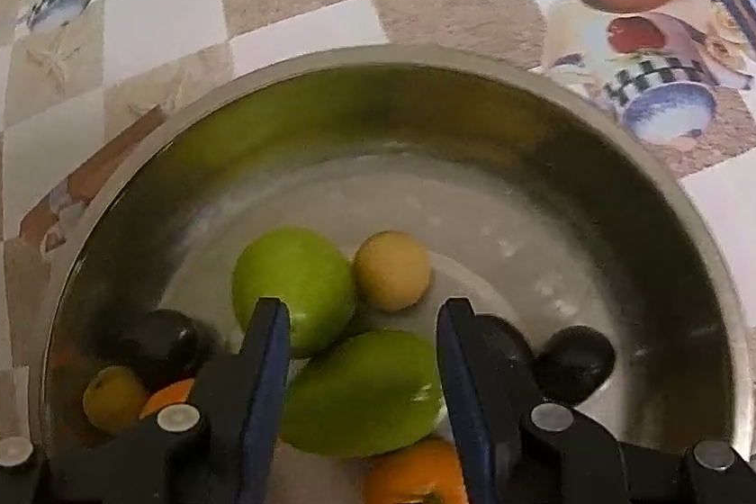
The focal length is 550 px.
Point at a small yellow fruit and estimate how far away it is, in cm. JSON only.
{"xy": [114, 397], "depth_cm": 16.3}
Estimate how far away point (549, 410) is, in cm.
7.6
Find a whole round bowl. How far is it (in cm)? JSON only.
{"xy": [677, 203], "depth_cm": 14.8}
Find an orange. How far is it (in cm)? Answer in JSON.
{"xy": [420, 496], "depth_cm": 13.4}
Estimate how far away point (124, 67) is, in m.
0.247
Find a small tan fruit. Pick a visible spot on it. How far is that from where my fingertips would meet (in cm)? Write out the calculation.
Where the fingertips would meet: at (363, 326), depth ≈ 12.9 cm
Small tan fruit: at (393, 271), depth ≈ 16.9 cm
Ahead = object depth - fingertip depth = 16.9 - 12.9 = 4.0 cm
Right of the fingertips ≈ 1.0 cm
Down from the fingertips ≈ -0.6 cm
Distance = sqrt(ahead^2 + right^2 + down^2) = sqrt(4.0^2 + 1.0^2 + (-0.6)^2) = 4.2 cm
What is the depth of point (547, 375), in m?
0.152
